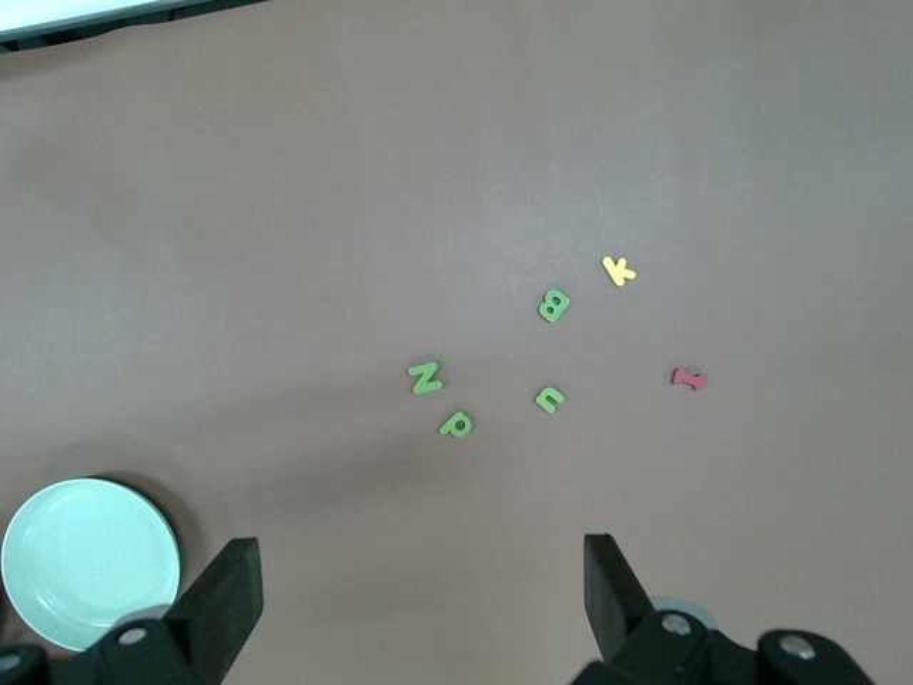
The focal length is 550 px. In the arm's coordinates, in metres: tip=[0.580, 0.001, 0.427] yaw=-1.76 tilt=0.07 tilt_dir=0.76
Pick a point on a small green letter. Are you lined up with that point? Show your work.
Small green letter: at (552, 306)
Going straight down, the gripper lands at: (469, 371)
Offset right in the picture: about 0.089 m
Offset up in the picture: about 0.069 m
Picture right, in the arm's axes = (cos(yaw), sin(yaw)) = (cos(-1.76), sin(-1.76)) = (-0.188, -0.982)
Picture up, in the arm's axes = (-sin(yaw), cos(yaw)) = (0.982, -0.188)
Move = offset right * picture right + offset up * picture up = 0.089 * (-0.188, -0.982) + 0.069 * (0.982, -0.188) = (0.051, -0.100) m
Goal = tip + move = (0.580, 0.001) + (0.051, -0.100) = (0.631, -0.099) m
Distance to move = sqrt(0.051^2 + (-0.100)^2) = 0.112 m
Lined up (within 0.02 m)? 0.112 >= 0.02, so no
